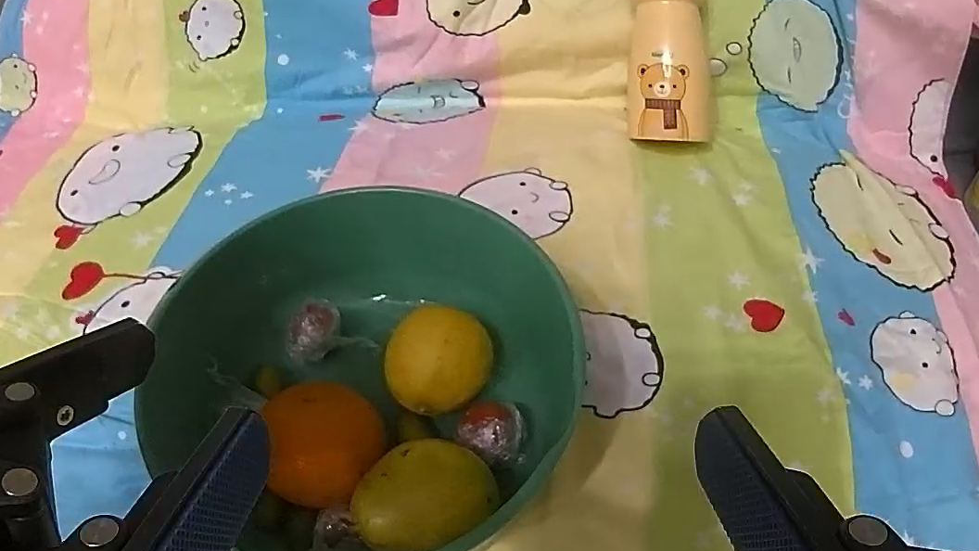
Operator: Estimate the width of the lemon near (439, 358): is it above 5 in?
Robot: No.
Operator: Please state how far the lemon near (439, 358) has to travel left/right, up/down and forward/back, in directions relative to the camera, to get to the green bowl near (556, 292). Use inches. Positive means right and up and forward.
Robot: (+2.1, +1.3, -0.7)
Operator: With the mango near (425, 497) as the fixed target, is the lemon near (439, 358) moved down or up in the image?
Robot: down
